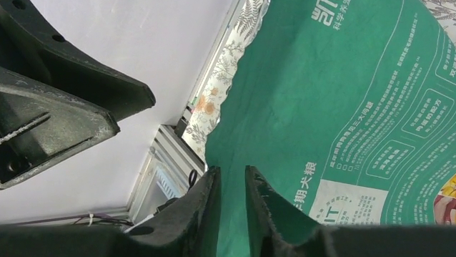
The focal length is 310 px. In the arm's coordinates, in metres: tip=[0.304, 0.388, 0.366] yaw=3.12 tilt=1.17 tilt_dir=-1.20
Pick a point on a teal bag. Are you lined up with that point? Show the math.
Teal bag: pixel (364, 112)
Where the gripper would land if it went straight down: (287, 171)
Error right in the image ≈ 0.036 m
Error up in the image ≈ 0.035 m
Image right, in the arm's axes = (cos(yaw), sin(yaw)) = (cos(3.12), sin(3.12)) = (-1.000, 0.022)
Image up, in the arm's axes = (-sin(yaw), cos(yaw)) = (-0.022, -1.000)
Move = error right * image right + error up * image up = 0.036 * (-1.000, 0.022) + 0.035 * (-0.022, -1.000) = (-0.037, -0.034) m
Goal = tip + move = (0.304, 0.388) + (-0.037, -0.034) = (0.267, 0.354) m
Length of the move = sqrt((-0.037)^2 + (-0.034)^2) = 0.050 m
Lined up (within 0.02 m)? 0.050 >= 0.02, so no
